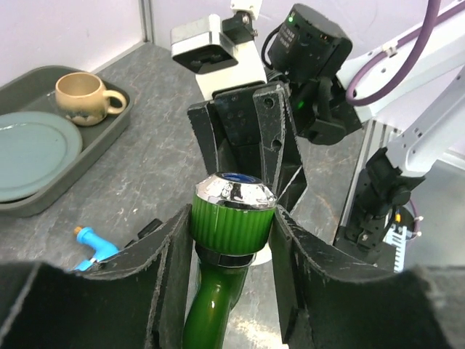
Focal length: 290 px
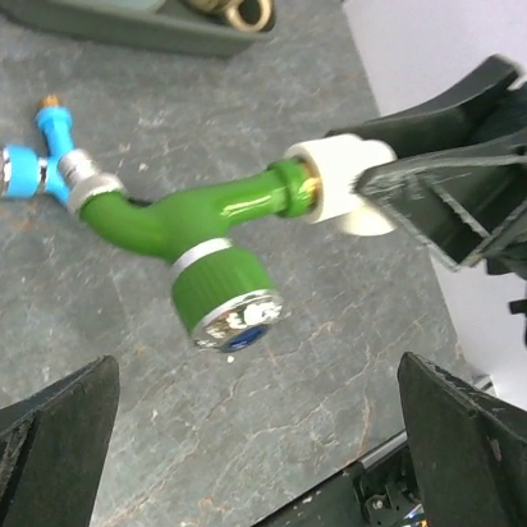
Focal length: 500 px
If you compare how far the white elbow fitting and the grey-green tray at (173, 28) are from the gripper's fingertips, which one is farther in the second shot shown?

grey-green tray

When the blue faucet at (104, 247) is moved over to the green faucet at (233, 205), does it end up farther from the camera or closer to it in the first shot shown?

closer

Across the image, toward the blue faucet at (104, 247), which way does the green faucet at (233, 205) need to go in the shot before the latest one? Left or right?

left

